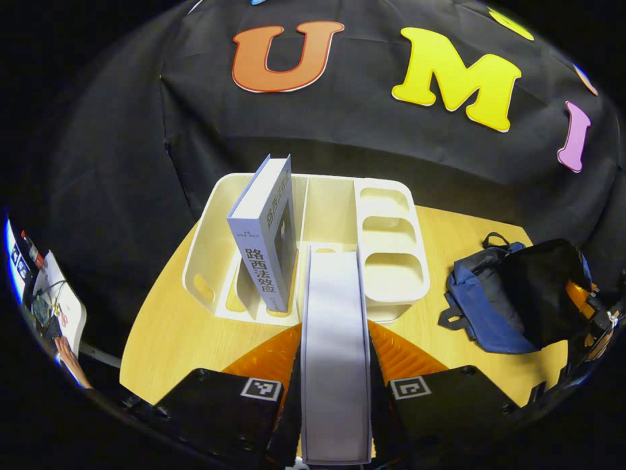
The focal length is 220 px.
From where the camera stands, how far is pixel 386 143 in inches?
19.26

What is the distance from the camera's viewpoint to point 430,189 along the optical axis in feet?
1.834

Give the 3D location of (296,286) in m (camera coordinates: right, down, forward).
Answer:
(-0.032, 0.108, 0.385)

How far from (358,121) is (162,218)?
773mm

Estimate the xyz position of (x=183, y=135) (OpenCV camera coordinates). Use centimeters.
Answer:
(-44.9, -37.7, 55.5)

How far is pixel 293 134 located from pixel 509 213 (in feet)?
2.593

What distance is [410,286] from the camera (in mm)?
257

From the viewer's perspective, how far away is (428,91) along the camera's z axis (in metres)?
0.355

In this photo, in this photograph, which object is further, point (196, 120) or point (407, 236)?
point (196, 120)

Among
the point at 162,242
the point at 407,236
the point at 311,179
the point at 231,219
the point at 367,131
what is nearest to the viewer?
the point at 231,219

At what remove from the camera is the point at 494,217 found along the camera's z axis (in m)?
0.560

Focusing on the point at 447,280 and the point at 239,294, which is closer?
the point at 239,294

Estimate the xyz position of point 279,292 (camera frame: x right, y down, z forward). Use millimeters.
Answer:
(-49, 92, 288)

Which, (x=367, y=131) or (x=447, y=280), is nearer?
(x=447, y=280)

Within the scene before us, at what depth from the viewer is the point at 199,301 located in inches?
11.28

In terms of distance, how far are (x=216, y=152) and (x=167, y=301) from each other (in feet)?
1.730

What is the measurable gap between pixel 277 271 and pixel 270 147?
1.498 ft

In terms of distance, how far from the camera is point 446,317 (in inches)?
13.48

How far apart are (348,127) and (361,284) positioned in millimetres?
499

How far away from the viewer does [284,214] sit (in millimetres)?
313

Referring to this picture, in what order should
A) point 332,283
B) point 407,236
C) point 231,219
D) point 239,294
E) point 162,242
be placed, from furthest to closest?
1. point 162,242
2. point 407,236
3. point 239,294
4. point 231,219
5. point 332,283

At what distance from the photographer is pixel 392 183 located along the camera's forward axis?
358mm

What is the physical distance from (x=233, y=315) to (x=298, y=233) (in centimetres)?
22.8
